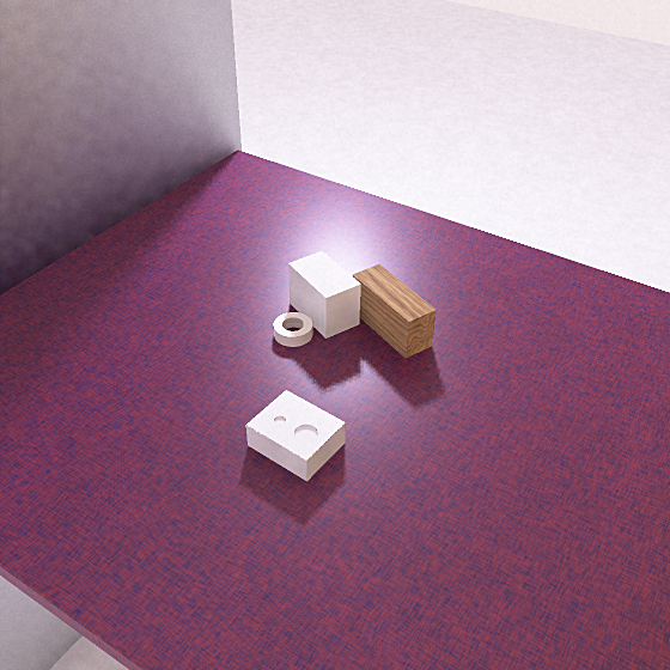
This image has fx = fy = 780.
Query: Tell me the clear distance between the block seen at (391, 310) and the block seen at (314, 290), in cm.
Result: 1 cm
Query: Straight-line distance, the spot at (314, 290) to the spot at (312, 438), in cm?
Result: 26 cm
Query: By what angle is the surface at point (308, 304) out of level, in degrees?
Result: 90 deg
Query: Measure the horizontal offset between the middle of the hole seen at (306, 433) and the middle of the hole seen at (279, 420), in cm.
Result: 4 cm
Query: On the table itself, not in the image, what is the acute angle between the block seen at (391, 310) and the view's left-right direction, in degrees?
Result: 56 deg
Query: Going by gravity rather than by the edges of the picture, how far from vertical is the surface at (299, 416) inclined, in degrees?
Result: 90 deg
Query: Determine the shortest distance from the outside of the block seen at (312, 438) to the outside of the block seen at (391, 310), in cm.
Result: 18 cm
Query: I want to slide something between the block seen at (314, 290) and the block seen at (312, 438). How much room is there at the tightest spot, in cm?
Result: 16 cm
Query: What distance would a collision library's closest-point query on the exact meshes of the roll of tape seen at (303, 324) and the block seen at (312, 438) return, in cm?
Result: 13 cm
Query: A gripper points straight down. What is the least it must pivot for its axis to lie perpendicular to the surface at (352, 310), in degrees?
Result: 90 deg
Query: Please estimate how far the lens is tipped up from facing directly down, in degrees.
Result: 50 deg
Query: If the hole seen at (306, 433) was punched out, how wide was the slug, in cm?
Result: 3 cm
